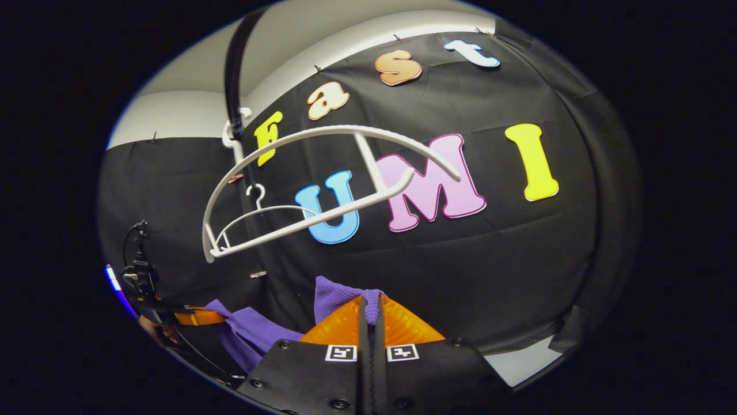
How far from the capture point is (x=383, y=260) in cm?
68.3

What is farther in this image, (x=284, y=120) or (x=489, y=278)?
(x=284, y=120)

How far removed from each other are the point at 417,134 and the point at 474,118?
0.738 feet

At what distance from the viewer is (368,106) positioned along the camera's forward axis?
0.63m

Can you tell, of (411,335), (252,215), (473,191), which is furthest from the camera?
(252,215)

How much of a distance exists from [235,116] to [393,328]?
284 mm

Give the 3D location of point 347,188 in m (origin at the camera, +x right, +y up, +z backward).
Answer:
(-0.088, 0.102, -0.703)

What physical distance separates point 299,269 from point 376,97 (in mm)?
990

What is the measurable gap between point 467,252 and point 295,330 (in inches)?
48.88

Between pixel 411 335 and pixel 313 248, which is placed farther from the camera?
pixel 313 248

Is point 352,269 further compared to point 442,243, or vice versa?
point 352,269

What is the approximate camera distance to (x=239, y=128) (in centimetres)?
17.1

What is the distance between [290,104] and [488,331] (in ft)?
5.42

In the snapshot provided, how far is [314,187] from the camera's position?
770 millimetres

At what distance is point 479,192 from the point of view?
518mm

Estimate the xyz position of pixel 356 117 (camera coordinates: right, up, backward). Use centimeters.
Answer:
(-5.5, 43.1, -65.8)

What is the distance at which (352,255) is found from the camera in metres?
0.74

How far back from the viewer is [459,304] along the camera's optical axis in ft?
1.93

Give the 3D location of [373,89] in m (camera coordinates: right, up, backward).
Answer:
(0.013, 0.578, -0.612)

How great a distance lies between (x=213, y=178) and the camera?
33.13 inches

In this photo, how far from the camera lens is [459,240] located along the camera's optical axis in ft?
1.85

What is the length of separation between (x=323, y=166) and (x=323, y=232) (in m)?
0.32

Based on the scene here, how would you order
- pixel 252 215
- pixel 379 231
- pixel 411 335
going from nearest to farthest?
pixel 411 335
pixel 379 231
pixel 252 215
